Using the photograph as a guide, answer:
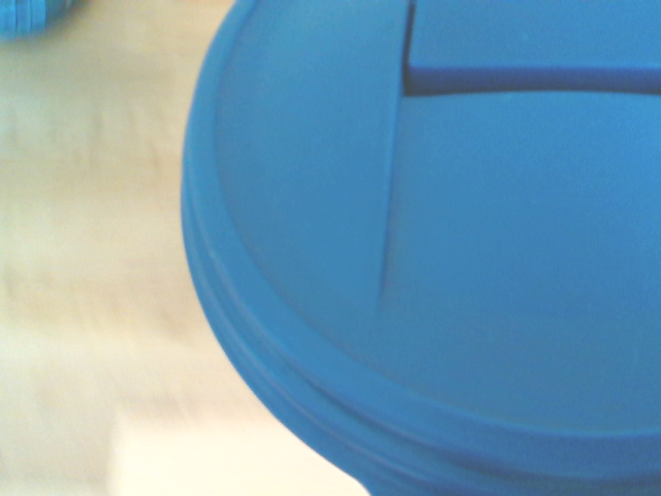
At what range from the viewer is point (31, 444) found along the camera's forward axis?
1.445 feet

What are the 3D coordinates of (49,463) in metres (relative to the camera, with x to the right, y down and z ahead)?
(-0.194, 0.152, 0.435)

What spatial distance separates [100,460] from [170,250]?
0.513ft

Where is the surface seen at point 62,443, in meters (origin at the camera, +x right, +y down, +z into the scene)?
(-0.187, 0.140, 0.439)

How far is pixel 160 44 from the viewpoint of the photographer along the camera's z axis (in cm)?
56.2

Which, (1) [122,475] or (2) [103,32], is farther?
(2) [103,32]

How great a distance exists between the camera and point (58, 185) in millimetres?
514

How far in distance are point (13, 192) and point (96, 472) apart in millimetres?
236

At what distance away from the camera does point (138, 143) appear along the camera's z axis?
0.53m

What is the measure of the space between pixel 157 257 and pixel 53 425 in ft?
0.45

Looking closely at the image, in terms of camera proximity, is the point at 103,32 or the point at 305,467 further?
the point at 103,32

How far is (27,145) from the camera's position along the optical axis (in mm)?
530

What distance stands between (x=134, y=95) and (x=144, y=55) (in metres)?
0.04

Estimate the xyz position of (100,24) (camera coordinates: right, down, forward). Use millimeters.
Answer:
(-210, -198, 575)

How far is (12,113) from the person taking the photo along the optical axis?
0.54 metres

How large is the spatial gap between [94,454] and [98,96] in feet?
0.97

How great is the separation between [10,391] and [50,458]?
5.9 centimetres

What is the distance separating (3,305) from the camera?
18.86 inches

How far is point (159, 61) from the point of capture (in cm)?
55.6

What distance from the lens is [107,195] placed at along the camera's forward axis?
1.669 ft
